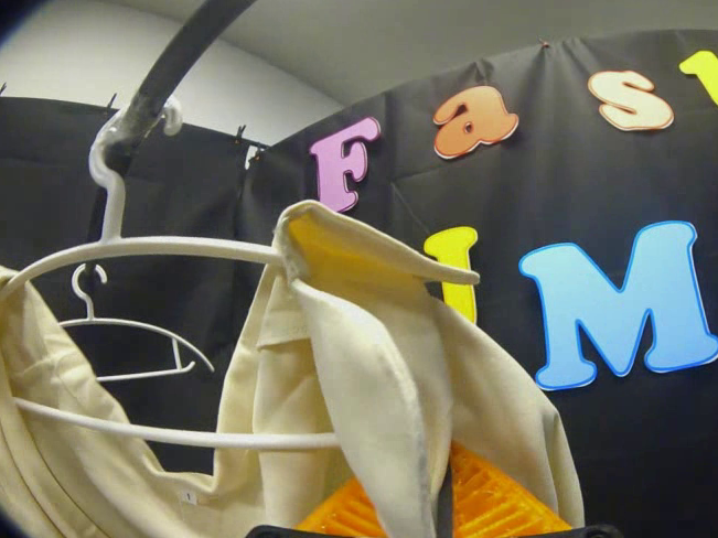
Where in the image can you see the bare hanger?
(128, 332)

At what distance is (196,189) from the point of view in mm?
1129

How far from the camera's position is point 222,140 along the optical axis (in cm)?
121.0

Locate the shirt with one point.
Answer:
(385, 372)

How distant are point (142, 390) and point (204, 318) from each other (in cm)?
38.4

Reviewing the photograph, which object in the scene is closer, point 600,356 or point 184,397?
point 600,356

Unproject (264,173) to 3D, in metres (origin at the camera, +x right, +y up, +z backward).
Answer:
(-0.341, 0.373, -1.164)

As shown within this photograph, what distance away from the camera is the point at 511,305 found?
594mm

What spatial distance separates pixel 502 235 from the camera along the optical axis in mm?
637

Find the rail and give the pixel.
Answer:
(211, 7)

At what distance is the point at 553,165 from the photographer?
1.979 ft

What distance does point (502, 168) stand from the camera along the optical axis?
671mm

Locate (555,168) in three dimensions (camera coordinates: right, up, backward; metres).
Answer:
(0.379, 0.239, -0.599)

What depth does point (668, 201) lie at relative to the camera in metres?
0.445

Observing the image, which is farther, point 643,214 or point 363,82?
point 363,82

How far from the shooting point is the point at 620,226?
49.8cm

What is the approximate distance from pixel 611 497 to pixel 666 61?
1.138 meters

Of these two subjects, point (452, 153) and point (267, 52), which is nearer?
point (452, 153)

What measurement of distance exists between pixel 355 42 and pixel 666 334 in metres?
2.155

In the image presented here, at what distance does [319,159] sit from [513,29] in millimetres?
1520
